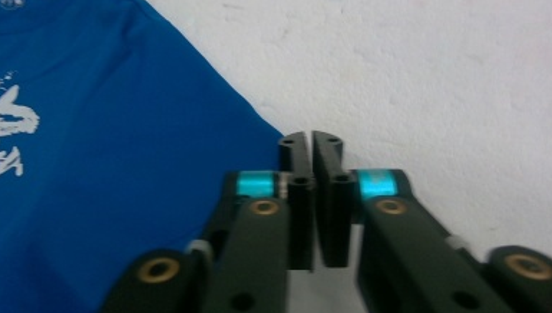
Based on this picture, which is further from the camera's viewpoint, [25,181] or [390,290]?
[25,181]

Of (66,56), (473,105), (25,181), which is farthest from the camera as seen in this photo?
(66,56)

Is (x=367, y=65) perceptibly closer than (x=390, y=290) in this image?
No

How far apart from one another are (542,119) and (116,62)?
191 millimetres

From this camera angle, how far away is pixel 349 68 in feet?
0.451

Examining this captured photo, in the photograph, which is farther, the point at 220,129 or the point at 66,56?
the point at 66,56

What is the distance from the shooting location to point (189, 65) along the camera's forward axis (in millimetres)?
157

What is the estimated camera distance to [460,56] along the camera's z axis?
0.421ft

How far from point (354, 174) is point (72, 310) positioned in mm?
110

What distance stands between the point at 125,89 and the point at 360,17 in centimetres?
12.0

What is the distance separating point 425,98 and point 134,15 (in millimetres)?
163

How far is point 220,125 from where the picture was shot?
0.137m

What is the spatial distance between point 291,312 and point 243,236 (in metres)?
0.049

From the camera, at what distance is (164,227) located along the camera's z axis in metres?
0.119

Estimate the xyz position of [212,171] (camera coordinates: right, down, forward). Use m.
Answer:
(-0.026, 0.006, 0.127)

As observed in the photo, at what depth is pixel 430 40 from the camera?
0.443 feet

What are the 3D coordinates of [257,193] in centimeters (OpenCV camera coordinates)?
(-0.5, 1.0, 8.6)

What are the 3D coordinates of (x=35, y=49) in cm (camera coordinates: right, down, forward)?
(-14.1, -6.3, 18.2)

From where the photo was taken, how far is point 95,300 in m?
0.109

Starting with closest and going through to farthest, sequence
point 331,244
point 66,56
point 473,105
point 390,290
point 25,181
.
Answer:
point 390,290, point 331,244, point 473,105, point 25,181, point 66,56

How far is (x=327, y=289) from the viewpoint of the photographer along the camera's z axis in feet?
0.316

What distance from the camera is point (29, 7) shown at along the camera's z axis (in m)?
0.202

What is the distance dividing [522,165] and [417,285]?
8.2 cm
